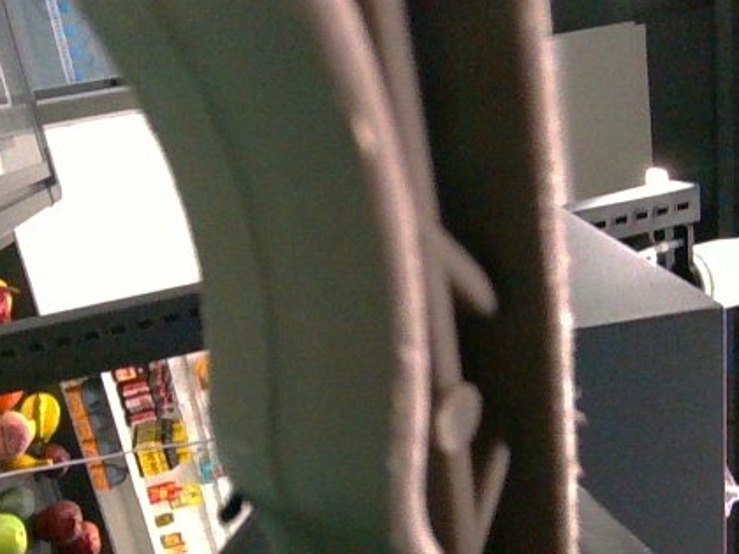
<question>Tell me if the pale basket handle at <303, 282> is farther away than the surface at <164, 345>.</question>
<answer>No.</answer>
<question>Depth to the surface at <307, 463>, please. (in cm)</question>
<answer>It's 5.8 cm away.</answer>
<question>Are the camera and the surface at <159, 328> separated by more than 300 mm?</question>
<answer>Yes.</answer>
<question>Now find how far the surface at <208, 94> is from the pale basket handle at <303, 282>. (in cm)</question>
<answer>It comes to 1.6 cm.</answer>
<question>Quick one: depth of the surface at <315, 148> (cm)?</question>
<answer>Looks like 5.1 cm.</answer>
